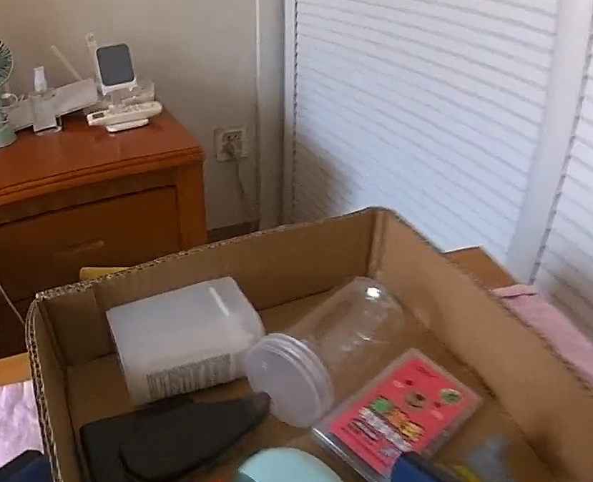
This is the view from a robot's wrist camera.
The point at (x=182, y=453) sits 241 millimetres from the camera.
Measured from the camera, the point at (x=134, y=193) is 820 millimetres away.
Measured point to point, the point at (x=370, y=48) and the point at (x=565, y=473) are 830 millimetres apart.
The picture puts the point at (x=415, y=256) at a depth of 358 millimetres.
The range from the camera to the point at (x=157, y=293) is 323 millimetres.
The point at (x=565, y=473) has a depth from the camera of 247 millimetres.
